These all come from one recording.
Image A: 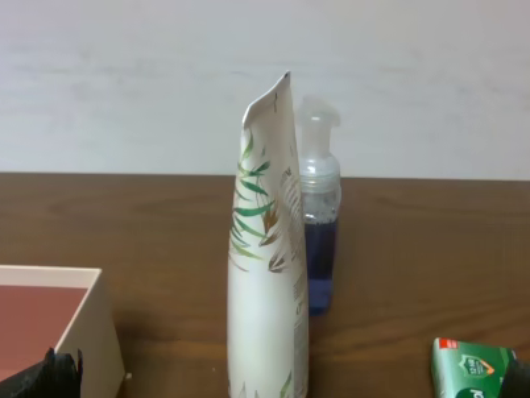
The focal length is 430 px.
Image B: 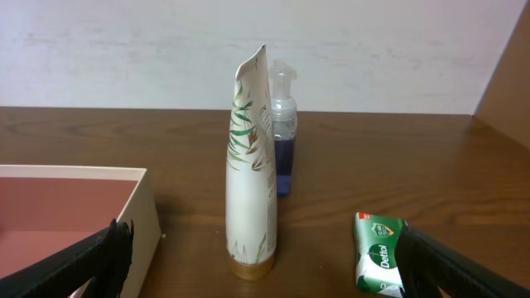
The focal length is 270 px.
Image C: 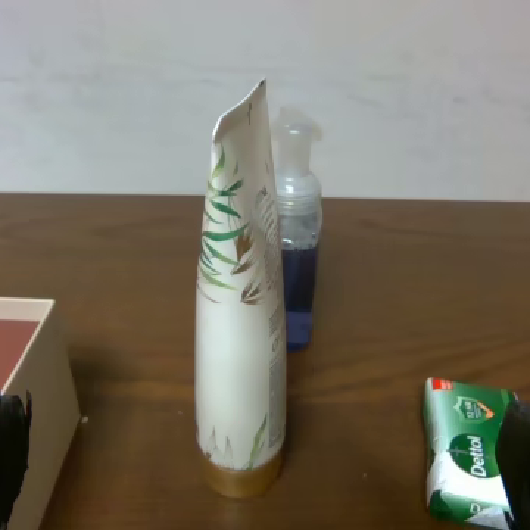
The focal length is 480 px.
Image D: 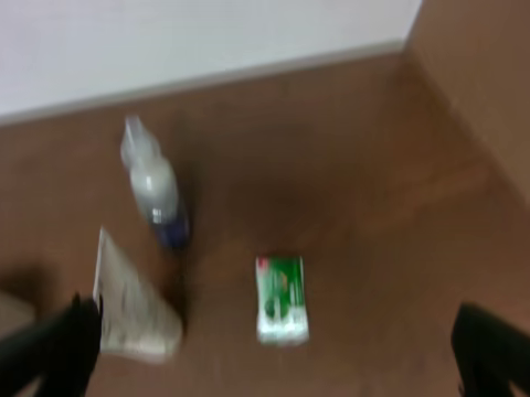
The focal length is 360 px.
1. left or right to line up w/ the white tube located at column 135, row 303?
Left.
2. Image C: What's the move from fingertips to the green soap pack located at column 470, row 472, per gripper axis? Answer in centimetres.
Right by 11.0 cm / down by 13.3 cm / forward by 11.1 cm.
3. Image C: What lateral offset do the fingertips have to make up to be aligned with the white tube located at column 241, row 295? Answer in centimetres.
Left by 0.9 cm.
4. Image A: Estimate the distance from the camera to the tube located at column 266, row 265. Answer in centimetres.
20.0 cm.
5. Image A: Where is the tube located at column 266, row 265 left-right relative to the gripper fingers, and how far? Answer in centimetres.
Left by 1.0 cm.
